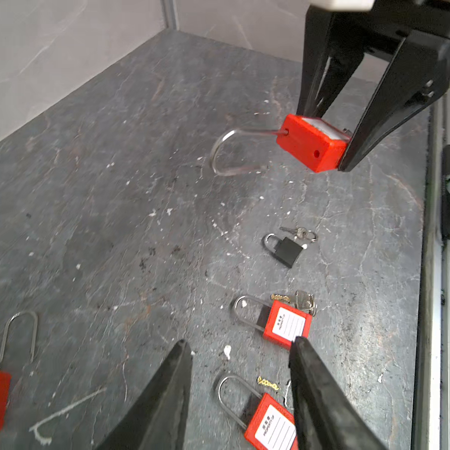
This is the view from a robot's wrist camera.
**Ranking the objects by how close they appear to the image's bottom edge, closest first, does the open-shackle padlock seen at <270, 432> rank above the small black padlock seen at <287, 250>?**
Yes.

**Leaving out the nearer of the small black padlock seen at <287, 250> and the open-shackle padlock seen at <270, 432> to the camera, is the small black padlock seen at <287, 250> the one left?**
Yes.

